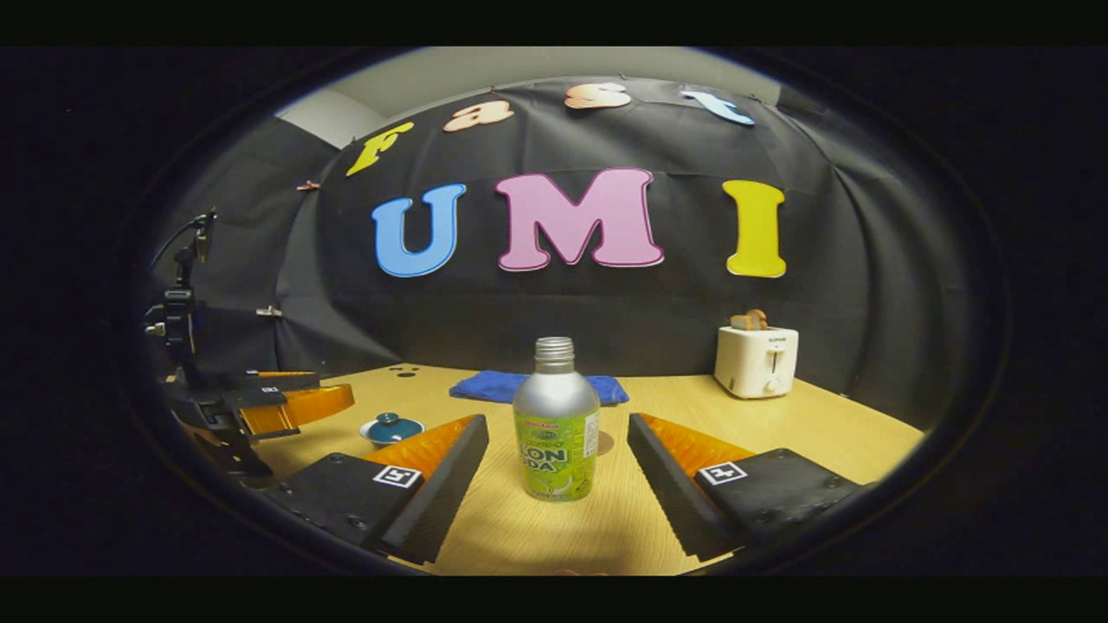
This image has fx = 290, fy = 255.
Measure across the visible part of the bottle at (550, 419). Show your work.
True span ≈ 6.3 cm
Edges: (515, 419), (598, 419)
Span in pixels = 598 − 515 = 83 px
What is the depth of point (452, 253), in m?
0.66
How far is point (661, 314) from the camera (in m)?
0.59
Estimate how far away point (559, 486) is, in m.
0.21
